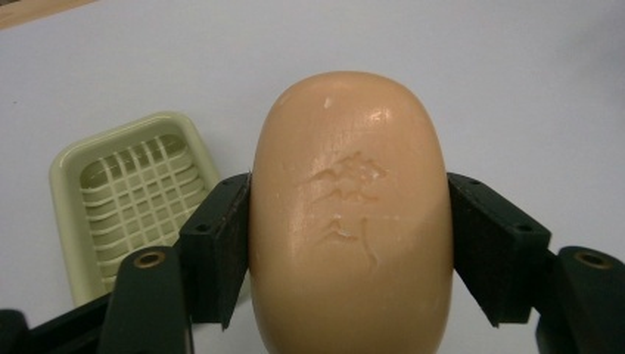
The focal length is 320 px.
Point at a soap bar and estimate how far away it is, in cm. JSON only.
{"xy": [353, 260], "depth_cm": 7.2}
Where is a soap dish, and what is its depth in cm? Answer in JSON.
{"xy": [133, 177], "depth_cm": 20.1}
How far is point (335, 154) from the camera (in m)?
0.076
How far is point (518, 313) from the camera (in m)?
0.070
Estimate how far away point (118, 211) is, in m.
0.190
